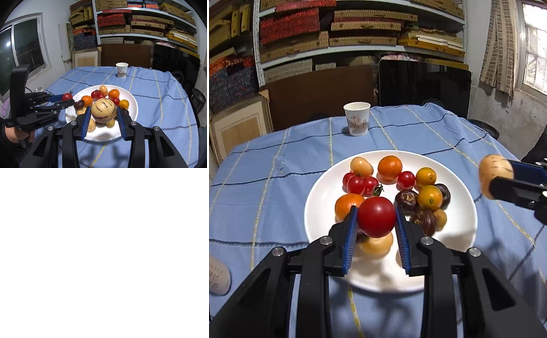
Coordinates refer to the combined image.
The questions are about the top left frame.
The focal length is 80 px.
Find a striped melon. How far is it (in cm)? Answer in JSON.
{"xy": [103, 110], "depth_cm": 10.9}
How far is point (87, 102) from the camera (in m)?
0.281
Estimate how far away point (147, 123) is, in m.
0.217
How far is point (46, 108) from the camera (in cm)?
11.9
